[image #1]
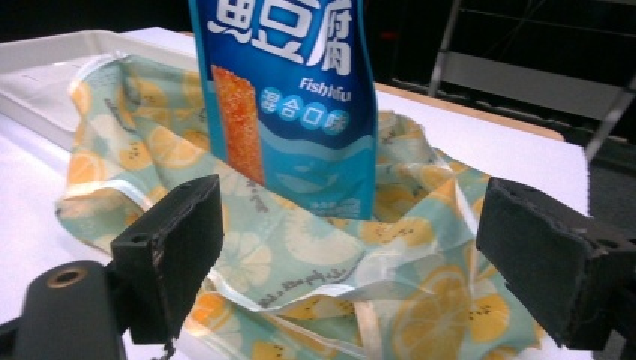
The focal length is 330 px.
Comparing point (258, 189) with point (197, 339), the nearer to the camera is point (197, 339).
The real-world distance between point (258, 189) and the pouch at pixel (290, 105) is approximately 5 centimetres.
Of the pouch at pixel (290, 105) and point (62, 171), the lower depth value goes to the pouch at pixel (290, 105).
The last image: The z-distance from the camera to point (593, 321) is 6 centimetres.
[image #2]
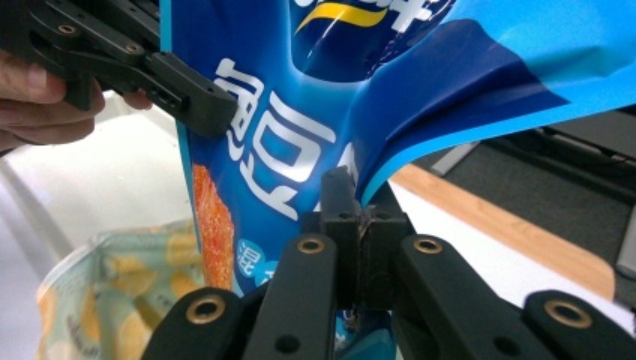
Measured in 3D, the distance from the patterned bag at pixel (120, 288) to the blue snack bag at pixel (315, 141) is 21 centimetres.
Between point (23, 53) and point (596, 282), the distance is 53 centimetres.
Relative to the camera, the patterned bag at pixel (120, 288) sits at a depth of 24 centimetres.
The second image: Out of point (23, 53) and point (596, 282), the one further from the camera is point (596, 282).
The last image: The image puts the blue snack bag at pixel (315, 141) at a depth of 12 centimetres.
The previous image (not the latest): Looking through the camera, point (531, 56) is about 143 centimetres away.
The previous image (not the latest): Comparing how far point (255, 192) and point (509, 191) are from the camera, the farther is point (255, 192).
